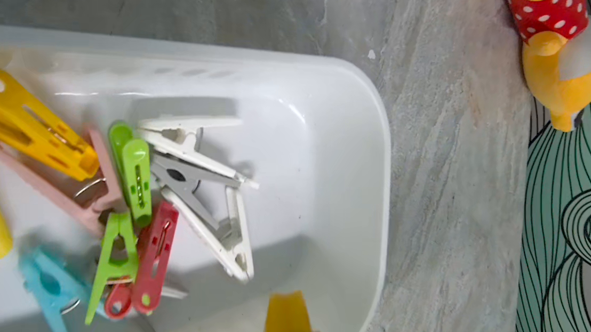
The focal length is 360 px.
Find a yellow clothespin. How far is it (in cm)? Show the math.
Position in the image: (4, 112)
Edges: (16, 149), (41, 102)
Apparent span = √((41 - 16)² + (149 - 102)²) = 53 px
Physical span ≈ 2.2 cm
Distance from the camera = focal length · physical span / apparent span = 360 · 2.2 / 53 = 14.9 cm
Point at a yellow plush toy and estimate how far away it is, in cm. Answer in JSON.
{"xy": [569, 43], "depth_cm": 38.8}
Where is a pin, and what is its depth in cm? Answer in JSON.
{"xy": [89, 211], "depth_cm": 17.1}
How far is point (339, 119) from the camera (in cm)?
23.2
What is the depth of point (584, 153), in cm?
50.8
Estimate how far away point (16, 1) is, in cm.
15.8
